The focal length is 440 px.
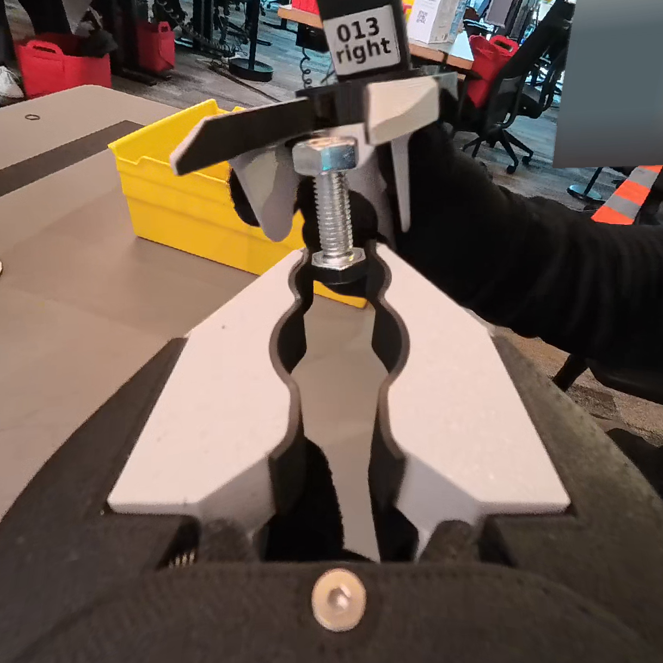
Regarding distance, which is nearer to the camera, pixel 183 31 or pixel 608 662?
pixel 608 662

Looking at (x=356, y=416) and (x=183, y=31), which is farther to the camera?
(x=183, y=31)

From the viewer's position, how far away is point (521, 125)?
4046 mm

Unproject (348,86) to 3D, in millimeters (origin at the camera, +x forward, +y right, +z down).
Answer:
(210, 9, -123)

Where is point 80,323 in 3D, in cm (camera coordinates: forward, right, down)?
(38.0, -21.3, -0.8)

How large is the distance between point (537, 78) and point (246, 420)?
3.81 metres

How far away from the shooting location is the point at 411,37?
5.323ft

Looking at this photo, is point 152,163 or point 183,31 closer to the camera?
point 152,163

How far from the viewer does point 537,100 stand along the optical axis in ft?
8.81

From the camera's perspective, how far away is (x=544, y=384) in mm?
82

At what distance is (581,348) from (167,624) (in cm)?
38.0

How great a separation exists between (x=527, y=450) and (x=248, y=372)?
0.168 ft

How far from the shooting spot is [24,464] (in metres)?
0.29

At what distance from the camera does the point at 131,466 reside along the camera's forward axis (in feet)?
0.23

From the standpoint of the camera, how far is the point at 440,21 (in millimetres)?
1605

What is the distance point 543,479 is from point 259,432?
45mm

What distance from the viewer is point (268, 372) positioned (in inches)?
3.41
